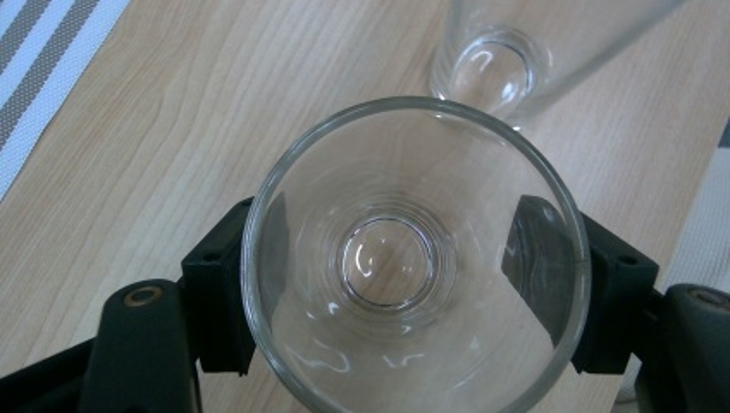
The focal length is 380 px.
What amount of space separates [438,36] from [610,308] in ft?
0.523

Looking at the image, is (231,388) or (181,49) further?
(181,49)

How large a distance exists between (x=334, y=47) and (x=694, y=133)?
18.2 cm

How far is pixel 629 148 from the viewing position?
0.181 m

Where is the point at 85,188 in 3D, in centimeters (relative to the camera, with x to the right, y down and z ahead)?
(-13.7, -0.9, 18.2)

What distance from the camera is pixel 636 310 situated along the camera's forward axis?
69mm

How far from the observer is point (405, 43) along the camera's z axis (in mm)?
188

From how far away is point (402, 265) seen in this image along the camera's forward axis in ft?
0.561

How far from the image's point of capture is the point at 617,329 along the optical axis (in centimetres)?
7.0

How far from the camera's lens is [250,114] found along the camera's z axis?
0.607ft

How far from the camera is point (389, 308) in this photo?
0.170 meters

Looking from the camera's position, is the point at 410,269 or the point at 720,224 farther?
the point at 720,224

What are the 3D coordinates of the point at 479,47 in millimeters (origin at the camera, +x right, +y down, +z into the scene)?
(57, -80, 186)

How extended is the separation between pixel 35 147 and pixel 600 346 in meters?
0.245

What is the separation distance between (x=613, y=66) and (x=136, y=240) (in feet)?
0.820

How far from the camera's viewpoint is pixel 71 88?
0.187 m
